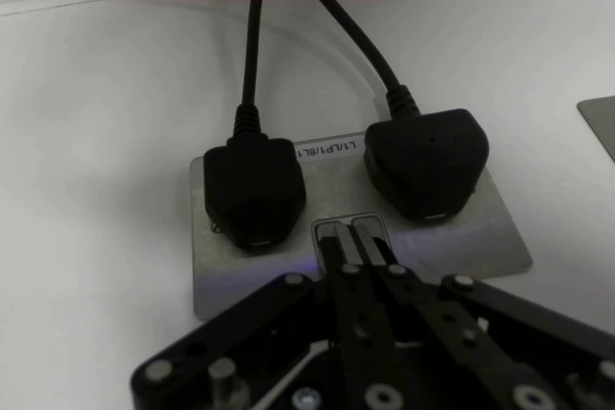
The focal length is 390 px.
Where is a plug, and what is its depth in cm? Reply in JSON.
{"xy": [253, 171], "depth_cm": 17.6}
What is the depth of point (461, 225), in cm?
17.9
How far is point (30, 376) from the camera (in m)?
0.166
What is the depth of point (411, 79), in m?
0.226
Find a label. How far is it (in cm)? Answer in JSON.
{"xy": [341, 146], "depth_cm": 20.7}
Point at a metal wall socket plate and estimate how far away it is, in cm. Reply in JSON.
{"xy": [471, 245], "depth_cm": 17.4}
